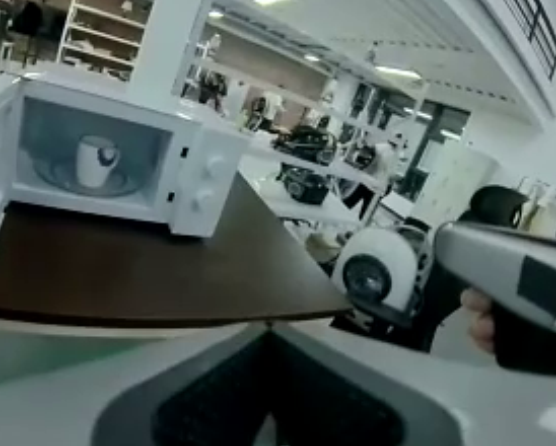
the cup located at <94, 163> distance from viewpoint (cm)	51
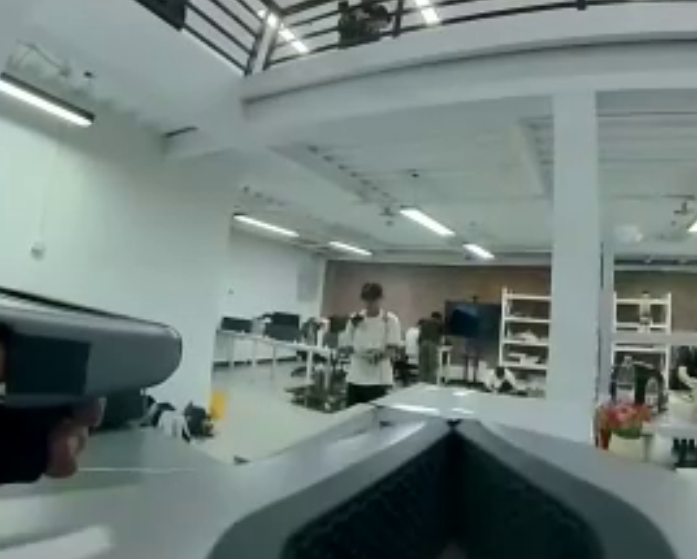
the point at <141, 204> distance from viewpoint (cm)	359
